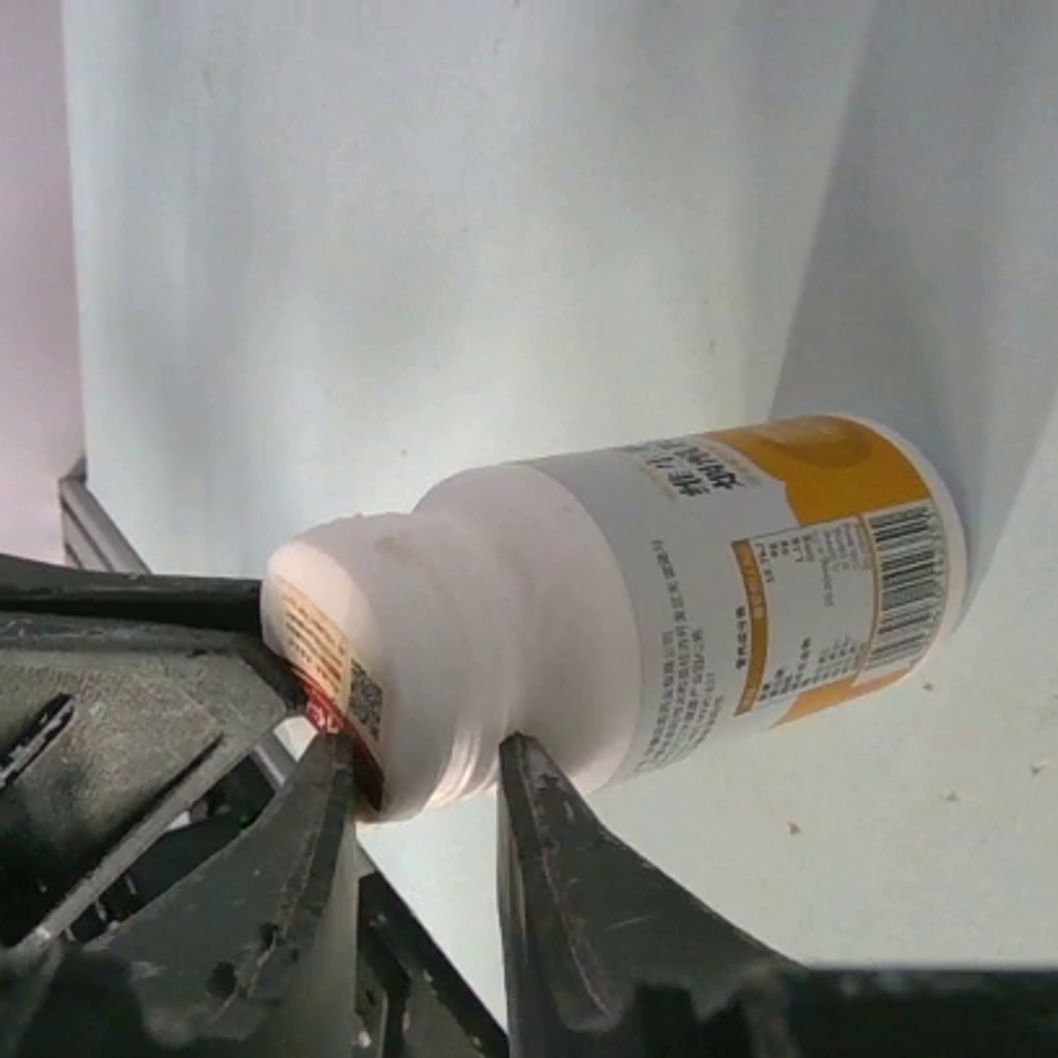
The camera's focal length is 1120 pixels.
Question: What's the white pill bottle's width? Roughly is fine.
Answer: 4 centimeters

